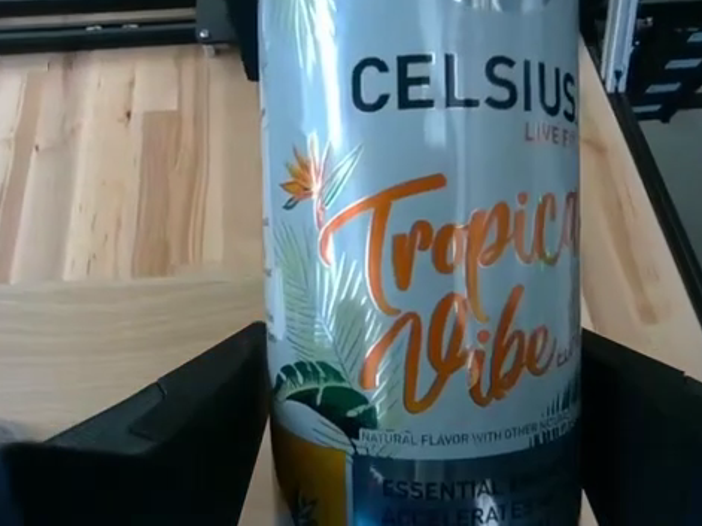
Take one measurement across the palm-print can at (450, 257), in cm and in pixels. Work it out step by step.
Physical size ≈ 5.1 cm
Endpoints: (266, 258), (578, 257)
Apparent size = √((578 - 266)² + (258 - 257)²) = 312 px
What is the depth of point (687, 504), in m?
0.063
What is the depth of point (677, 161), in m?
1.565
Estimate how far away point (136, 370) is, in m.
0.234
